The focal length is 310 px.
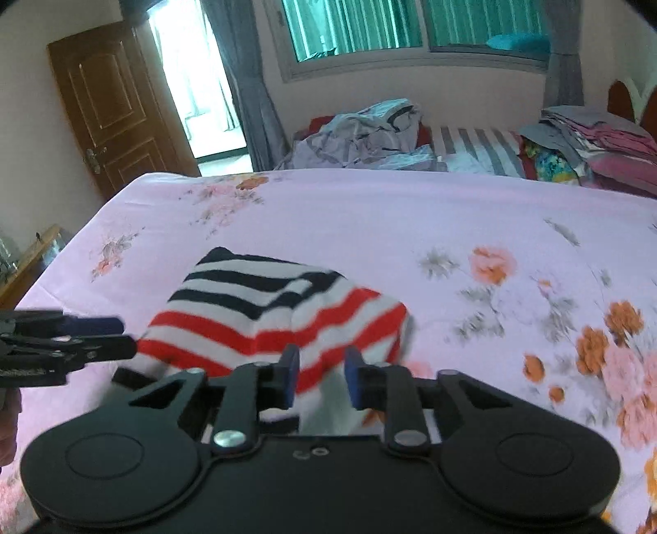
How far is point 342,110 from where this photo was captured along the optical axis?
161.7cm

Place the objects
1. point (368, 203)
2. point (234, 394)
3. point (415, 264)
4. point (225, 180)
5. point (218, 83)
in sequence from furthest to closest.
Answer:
point (218, 83), point (225, 180), point (368, 203), point (415, 264), point (234, 394)

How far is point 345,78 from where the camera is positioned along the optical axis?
1.48 meters

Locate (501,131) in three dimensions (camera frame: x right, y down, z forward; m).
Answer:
(0.971, -0.826, 1.347)

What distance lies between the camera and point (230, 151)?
297.1cm

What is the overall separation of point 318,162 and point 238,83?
3.155ft

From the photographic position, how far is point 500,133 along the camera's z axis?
1.32 meters

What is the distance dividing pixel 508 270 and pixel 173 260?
44.7cm

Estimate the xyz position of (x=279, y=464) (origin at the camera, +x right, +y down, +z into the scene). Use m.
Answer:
(-0.009, 0.035, 0.049)

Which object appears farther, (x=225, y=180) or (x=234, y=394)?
(x=225, y=180)

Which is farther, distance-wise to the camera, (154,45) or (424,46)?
(154,45)

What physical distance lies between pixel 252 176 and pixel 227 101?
3.44 metres

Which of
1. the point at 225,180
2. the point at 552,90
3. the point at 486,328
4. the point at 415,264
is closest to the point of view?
the point at 486,328

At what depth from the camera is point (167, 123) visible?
201.7 cm

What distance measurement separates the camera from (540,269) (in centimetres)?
28.2

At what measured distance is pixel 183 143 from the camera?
222.6cm

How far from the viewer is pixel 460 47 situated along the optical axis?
1254 millimetres

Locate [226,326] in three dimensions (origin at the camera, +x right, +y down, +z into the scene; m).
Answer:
(-0.089, 0.041, 0.256)

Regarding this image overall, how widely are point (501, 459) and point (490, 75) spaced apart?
185.6cm

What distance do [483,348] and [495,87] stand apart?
1708 millimetres

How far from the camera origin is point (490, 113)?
1.35 m

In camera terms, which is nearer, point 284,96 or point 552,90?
point 552,90

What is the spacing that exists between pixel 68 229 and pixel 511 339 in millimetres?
2262
